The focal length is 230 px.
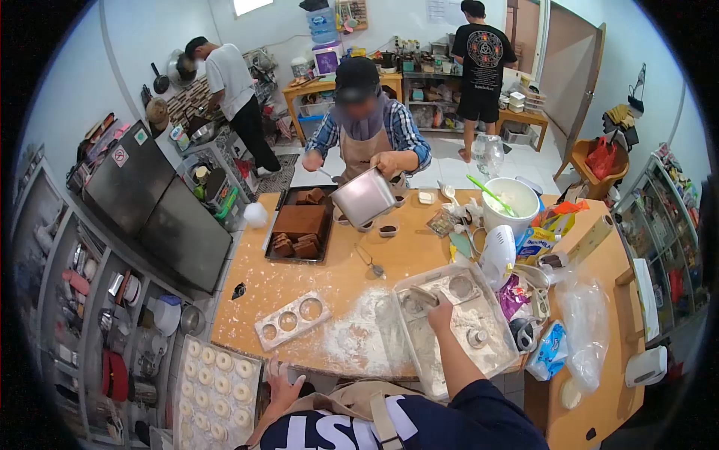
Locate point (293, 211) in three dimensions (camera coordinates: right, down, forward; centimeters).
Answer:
(-28.0, -8.7, 87.4)

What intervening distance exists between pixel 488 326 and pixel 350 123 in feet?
2.94

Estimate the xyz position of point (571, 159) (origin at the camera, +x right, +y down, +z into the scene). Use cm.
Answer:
(214.3, -77.2, 157.1)

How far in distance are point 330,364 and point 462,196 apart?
78.5 cm

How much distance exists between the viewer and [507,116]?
1.84 m

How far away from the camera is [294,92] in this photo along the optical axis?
73.12 inches

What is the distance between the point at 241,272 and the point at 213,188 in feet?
3.76

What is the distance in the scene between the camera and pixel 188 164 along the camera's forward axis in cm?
141.2

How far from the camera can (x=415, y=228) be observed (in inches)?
32.58

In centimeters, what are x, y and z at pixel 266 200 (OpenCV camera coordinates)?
(-44.7, -15.1, 97.9)

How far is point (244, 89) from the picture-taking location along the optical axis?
139.5cm

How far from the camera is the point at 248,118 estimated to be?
5.482 feet

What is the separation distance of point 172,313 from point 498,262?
2089mm

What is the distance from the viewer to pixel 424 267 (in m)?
0.74

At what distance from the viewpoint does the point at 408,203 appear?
891mm

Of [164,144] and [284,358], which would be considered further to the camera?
[164,144]

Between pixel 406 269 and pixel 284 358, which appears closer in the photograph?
pixel 284 358

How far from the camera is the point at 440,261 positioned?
74.9 centimetres

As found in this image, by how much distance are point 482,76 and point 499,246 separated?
151.9 cm

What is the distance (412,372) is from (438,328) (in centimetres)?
16.3

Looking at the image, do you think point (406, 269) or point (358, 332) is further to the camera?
point (406, 269)
